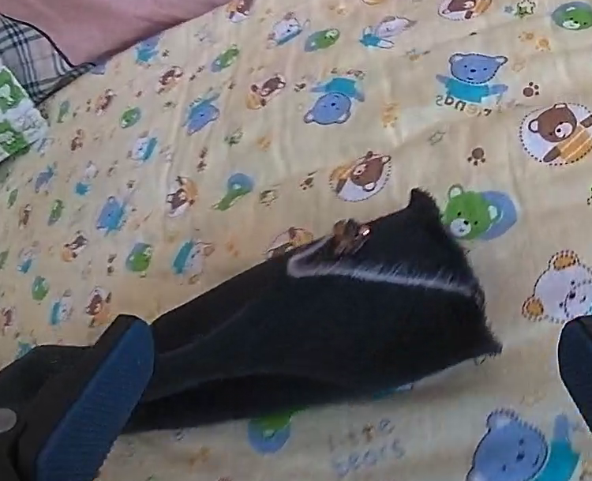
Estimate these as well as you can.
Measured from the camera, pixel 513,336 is 14.7 cm away.
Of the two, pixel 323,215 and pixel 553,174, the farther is pixel 323,215.
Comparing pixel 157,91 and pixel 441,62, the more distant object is pixel 157,91.
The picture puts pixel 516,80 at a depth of 19.1 cm.
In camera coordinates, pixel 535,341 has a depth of 14.2 cm.
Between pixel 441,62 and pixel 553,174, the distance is 9.1 cm.
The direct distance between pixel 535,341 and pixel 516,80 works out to 11.7 cm.
